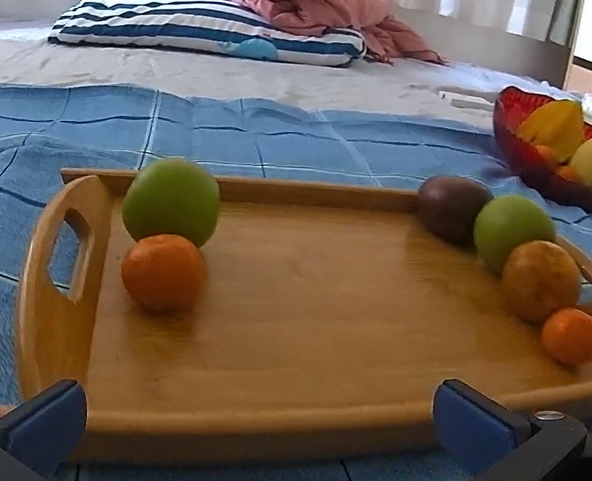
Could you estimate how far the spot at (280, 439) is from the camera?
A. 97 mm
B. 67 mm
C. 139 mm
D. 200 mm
D
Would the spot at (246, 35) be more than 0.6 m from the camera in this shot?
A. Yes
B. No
A
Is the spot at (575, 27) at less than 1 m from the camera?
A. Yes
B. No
B
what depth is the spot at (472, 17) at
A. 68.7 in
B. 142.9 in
A
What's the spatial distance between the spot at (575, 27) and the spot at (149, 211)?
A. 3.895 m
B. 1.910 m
B
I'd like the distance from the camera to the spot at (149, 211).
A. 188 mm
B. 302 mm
B
